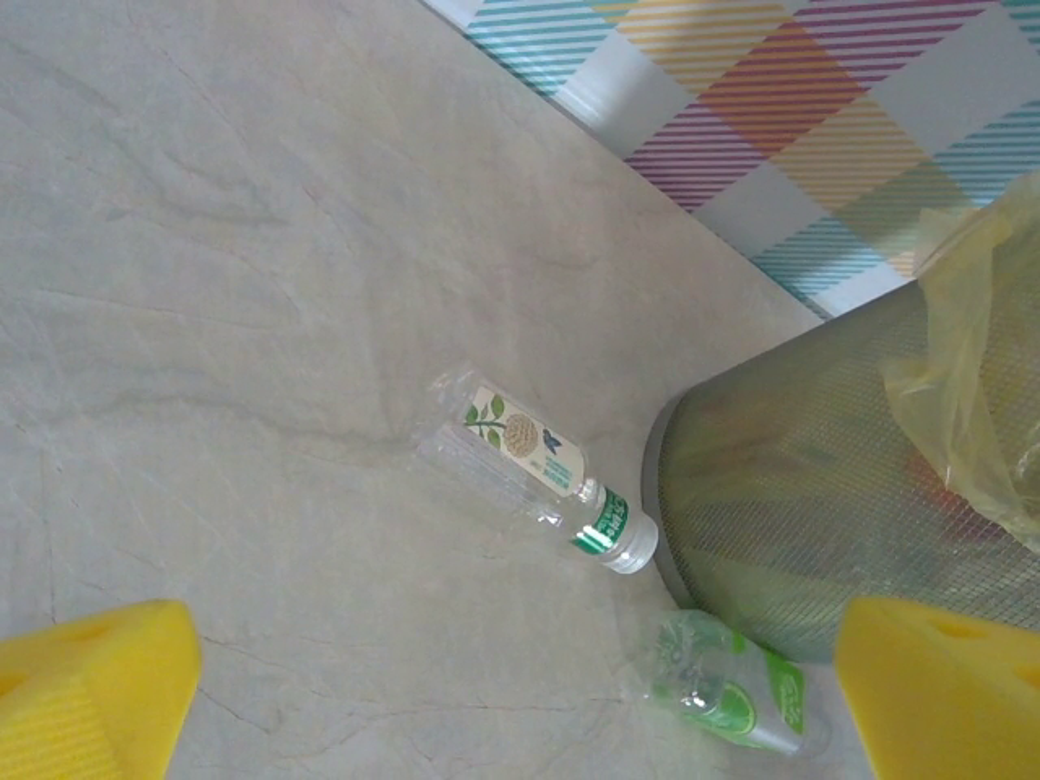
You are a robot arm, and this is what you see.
d(the green-and-white label at (528, 463), the desk at (246, 324)) (inches): 6.6
width of the crumpled green-labelled bottle at (732, 689) (inches): 2.4
